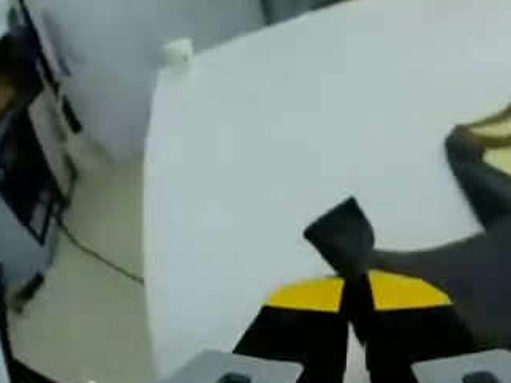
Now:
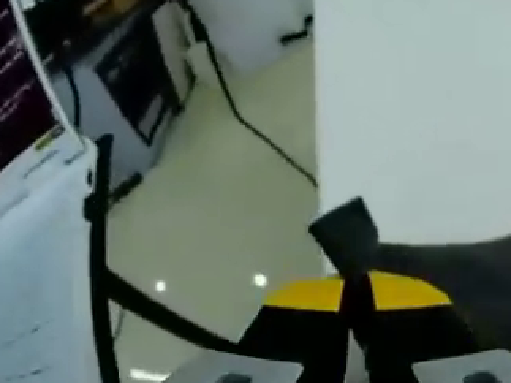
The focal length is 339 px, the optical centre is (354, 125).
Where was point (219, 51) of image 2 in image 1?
[94, 141]
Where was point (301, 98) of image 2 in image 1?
hidden
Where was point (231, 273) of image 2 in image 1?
[142, 360]
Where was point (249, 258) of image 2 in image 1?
hidden
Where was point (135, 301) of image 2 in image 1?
out of view
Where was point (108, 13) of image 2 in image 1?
out of view
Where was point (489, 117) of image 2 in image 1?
[268, 214]
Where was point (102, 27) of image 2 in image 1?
out of view
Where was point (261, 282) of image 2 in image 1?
hidden
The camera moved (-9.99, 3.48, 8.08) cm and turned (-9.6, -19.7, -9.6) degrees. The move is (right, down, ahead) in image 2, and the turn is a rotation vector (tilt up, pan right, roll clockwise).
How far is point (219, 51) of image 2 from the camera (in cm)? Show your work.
In image 1: (94, 141)
Lens distortion: too large to triangulate
Estimated depth ≈ 225.5 cm
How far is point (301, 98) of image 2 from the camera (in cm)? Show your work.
In image 1: hidden, so can't triangulate
Estimated depth ≈ 187.0 cm
